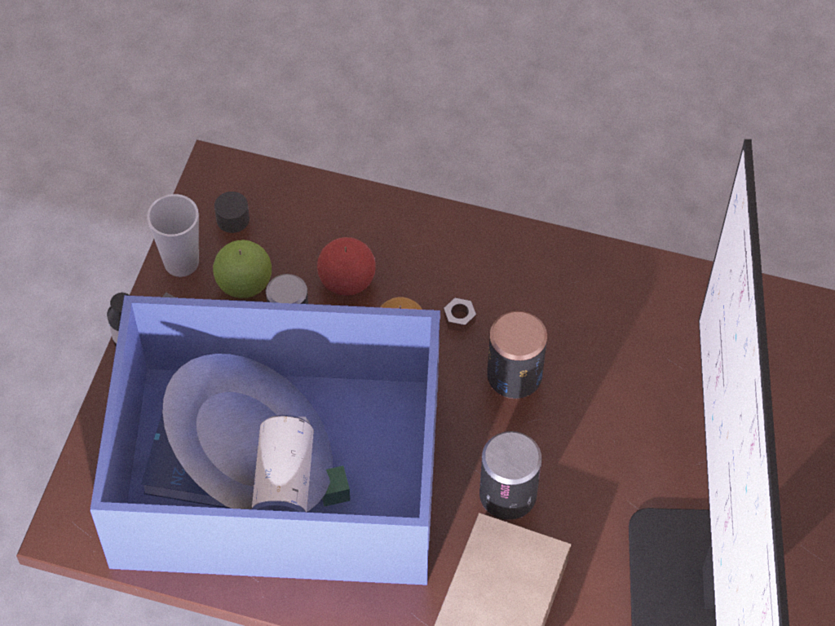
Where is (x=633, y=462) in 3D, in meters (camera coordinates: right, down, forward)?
(0.282, 0.195, 2.453)

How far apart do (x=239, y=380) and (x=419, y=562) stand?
0.337 meters

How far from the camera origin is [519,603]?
2.296m

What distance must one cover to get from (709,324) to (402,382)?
0.439m

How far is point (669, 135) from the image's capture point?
353.5 cm

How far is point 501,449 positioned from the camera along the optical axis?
2.339 m

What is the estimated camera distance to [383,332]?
240.6 cm

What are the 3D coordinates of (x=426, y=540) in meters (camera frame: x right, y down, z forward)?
(0.010, 0.271, 2.249)

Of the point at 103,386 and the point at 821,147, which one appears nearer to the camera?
the point at 103,386

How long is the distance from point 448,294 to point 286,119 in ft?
3.485

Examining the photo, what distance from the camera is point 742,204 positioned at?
81.41 inches

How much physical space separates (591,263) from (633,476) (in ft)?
1.090

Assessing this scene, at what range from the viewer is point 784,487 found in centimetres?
243.6

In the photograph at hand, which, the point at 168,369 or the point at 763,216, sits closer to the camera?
the point at 168,369

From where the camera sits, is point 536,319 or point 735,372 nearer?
point 735,372

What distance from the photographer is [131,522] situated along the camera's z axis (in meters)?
2.250

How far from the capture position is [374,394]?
8.206 feet
